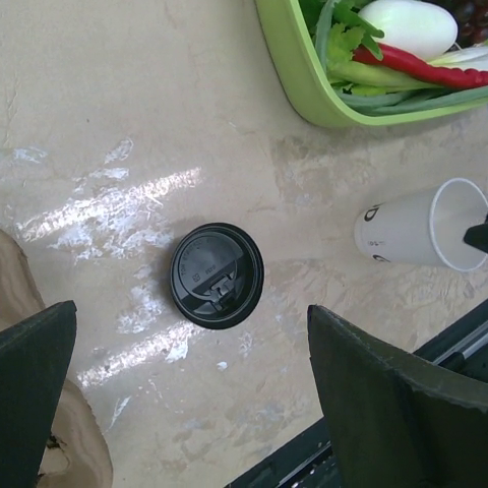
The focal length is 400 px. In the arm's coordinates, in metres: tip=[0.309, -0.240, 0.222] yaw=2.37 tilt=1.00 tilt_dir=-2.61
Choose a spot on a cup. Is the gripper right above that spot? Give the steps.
Cup: pixel (419, 228)
Spot straight below the gripper: (105, 298)
Offset right in the image: about 0.266 m
Offset up in the image: about 0.065 m
Image right, in the arm's axes = (cos(yaw), sin(yaw)) = (cos(2.37), sin(2.37)) = (-0.717, 0.697)
Image up, in the arm's axes = (-sin(yaw), cos(yaw)) = (-0.697, -0.717)
Move = offset right * image right + offset up * image up = 0.266 * (-0.717, 0.697) + 0.065 * (-0.697, -0.717) = (-0.236, 0.139) m
Goal = tip + move = (0.309, -0.240) + (-0.236, 0.139) = (0.073, -0.101) m
Distance to move = sqrt((-0.236)^2 + 0.139^2) = 0.274 m
Lined up (within 0.02 m)? 0.274 >= 0.02, so no
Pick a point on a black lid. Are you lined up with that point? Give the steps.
Black lid: pixel (218, 266)
Spot straight below the gripper: (105, 298)
Offset right in the image: about 0.099 m
Offset up in the image: about 0.030 m
Image right, in the arm's axes = (cos(yaw), sin(yaw)) = (cos(2.37), sin(2.37)) = (-0.717, 0.697)
Image up, in the arm's axes = (-sin(yaw), cos(yaw)) = (-0.697, -0.717)
Move = offset right * image right + offset up * image up = 0.099 * (-0.717, 0.697) + 0.030 * (-0.697, -0.717) = (-0.092, 0.047) m
Goal = tip + move = (0.309, -0.240) + (-0.092, 0.047) = (0.217, -0.193) m
Distance to move = sqrt((-0.092)^2 + 0.047^2) = 0.103 m
Lined up (within 0.02 m)? 0.103 >= 0.02, so no
